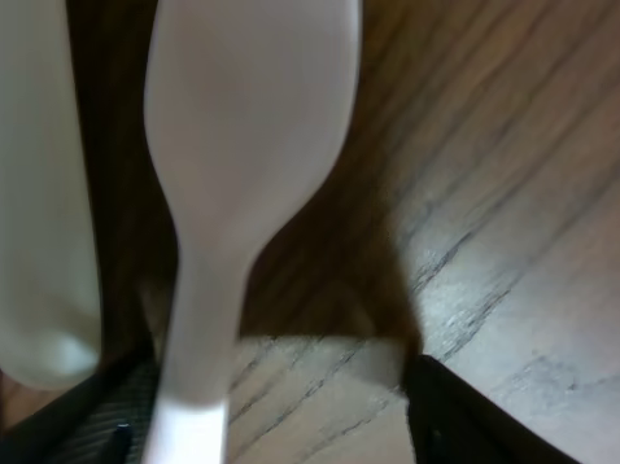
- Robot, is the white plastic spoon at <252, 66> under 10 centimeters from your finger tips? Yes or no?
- yes
